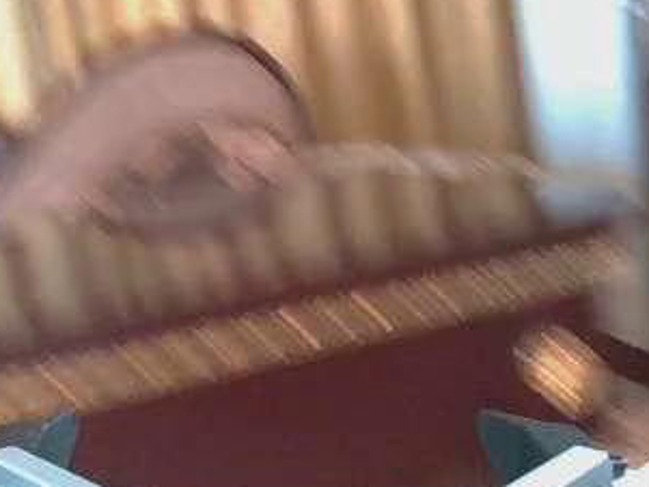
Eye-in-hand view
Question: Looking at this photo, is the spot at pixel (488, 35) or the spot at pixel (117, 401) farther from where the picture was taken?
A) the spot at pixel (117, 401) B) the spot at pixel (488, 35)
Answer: B) the spot at pixel (488, 35)

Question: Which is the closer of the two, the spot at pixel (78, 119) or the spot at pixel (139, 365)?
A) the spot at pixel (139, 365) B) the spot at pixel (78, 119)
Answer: A) the spot at pixel (139, 365)

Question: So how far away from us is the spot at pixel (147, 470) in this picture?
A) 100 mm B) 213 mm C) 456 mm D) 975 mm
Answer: C) 456 mm

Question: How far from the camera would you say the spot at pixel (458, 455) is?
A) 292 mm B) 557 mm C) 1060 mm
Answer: B) 557 mm

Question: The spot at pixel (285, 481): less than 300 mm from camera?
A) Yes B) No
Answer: B) No

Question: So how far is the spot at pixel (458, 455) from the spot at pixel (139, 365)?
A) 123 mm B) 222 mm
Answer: B) 222 mm

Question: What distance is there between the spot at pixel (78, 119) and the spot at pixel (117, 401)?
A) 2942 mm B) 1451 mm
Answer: B) 1451 mm

